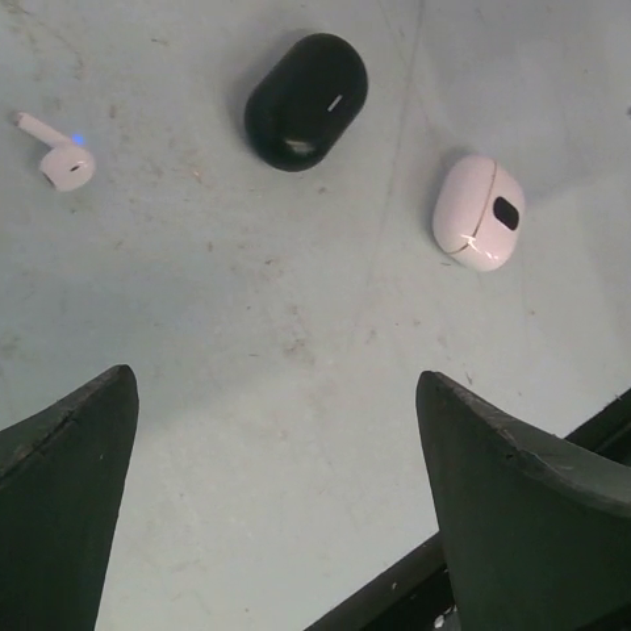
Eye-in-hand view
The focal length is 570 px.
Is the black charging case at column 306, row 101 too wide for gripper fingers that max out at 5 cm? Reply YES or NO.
NO

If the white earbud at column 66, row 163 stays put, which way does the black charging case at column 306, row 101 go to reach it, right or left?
left

